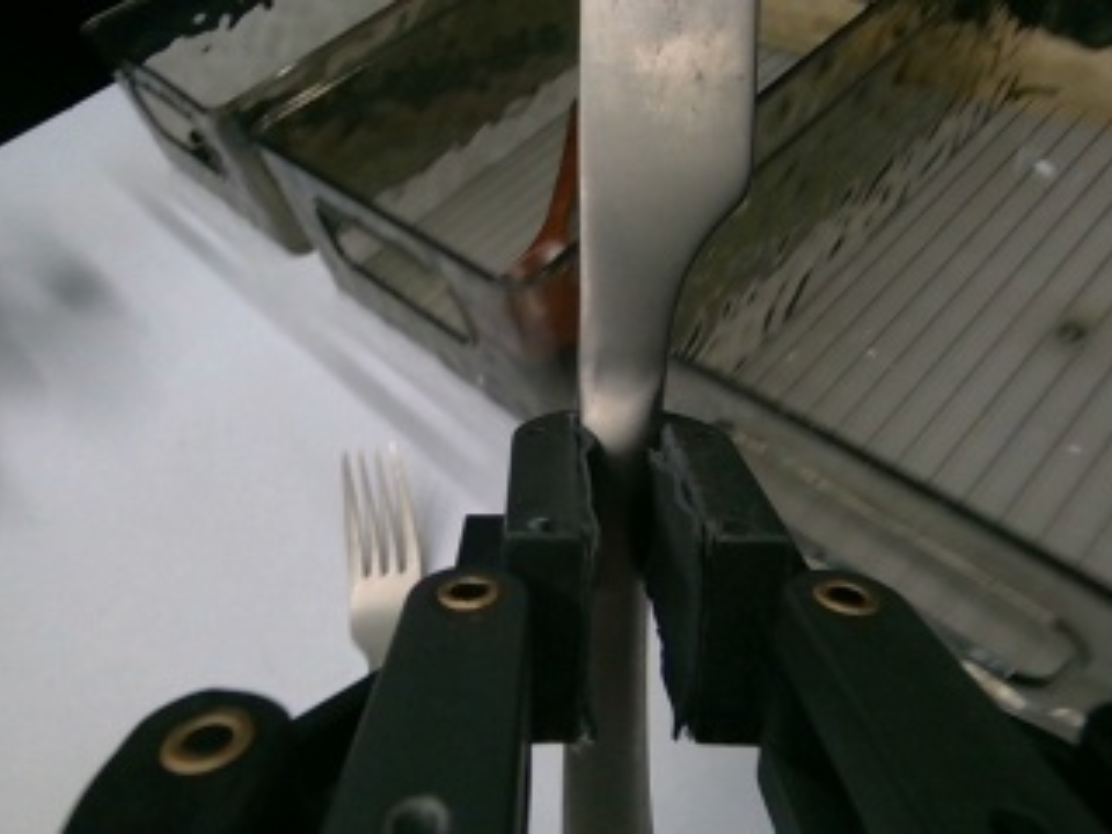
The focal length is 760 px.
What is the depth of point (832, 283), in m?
0.271
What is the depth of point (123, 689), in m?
0.234
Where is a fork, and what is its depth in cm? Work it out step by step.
Pixel: (383, 543)
Opposite edges: (347, 560), (420, 555)
Span in pixels = √((420 − 347)² + (560 − 555)²) = 73 px
Actual span ≈ 2.4 cm
Distance = focal length × actual span ÷ span in pixels = 760 × 2.4 ÷ 73 = 25.0 cm
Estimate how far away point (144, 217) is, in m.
0.404
